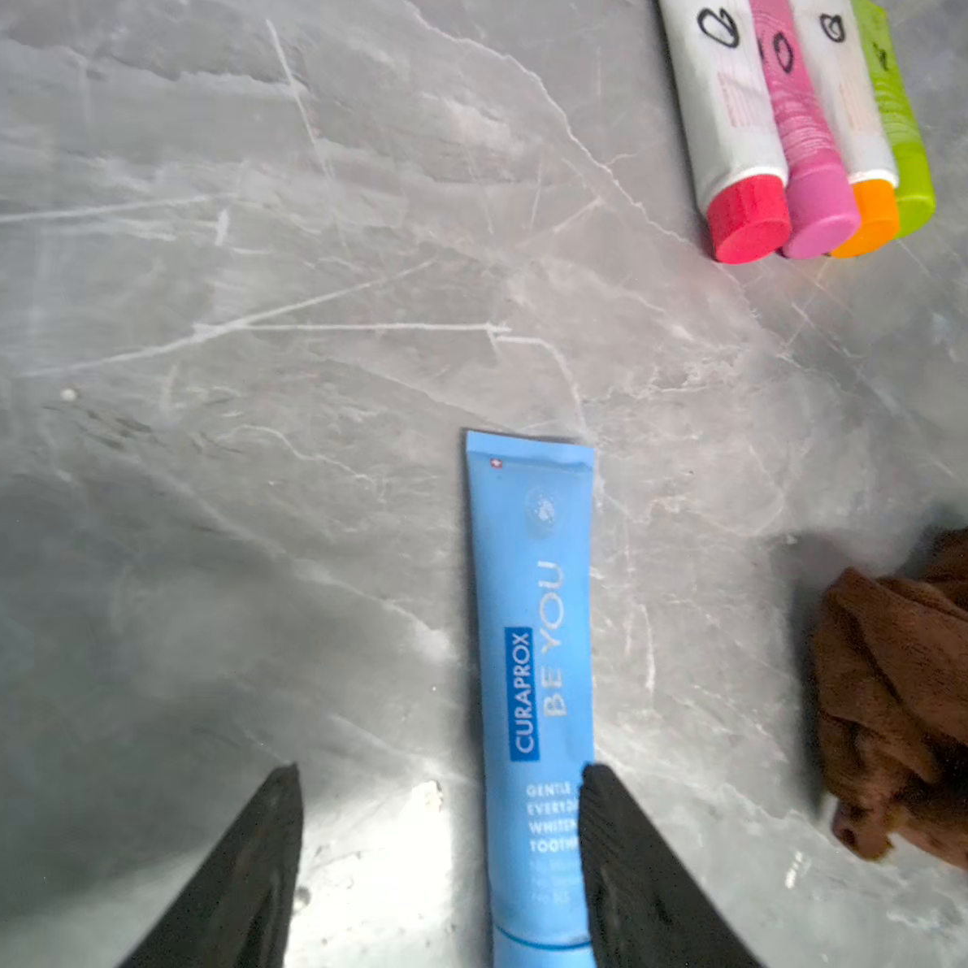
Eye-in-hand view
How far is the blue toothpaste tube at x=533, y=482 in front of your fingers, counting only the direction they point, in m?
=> 0.091
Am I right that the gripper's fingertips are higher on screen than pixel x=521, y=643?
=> no
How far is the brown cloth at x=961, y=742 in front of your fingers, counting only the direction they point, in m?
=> 0.058
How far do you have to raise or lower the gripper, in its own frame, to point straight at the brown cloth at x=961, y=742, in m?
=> down: 0.060
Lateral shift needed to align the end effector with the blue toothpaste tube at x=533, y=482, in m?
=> right: 0.025
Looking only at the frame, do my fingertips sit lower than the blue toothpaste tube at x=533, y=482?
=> yes
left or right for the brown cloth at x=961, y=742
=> right
